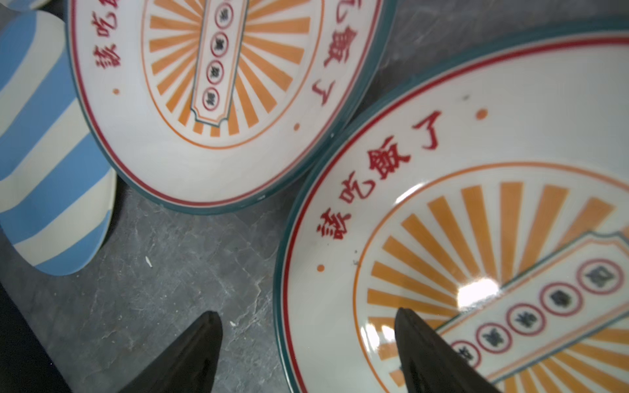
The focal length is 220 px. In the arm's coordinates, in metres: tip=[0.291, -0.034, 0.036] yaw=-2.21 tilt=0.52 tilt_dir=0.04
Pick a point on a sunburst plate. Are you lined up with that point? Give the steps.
Sunburst plate: pixel (493, 112)
Spot straight below the gripper: (321, 300)
Gap right in the image ≈ 0.069 m
Gap up in the image ≈ 0.082 m
Image right, in the arm's axes = (cos(yaw), sin(yaw)) = (cos(-2.21), sin(-2.21)) = (-0.597, -0.803)
Image up, in the arm's axes = (-sin(yaw), cos(yaw)) = (0.803, -0.597)
Move = gap right · image right + gap up · image up = 0.069 · (-0.597, -0.803) + 0.082 · (0.803, -0.597) = (0.025, -0.104) m
New position = tip + move = (0.291, -0.034) + (0.025, -0.104) = (0.316, -0.138) m
Length of the move = √(0.025² + (-0.104)²) = 0.107 m
Lined up (within 0.02 m)? 0.107 ≥ 0.02, so no
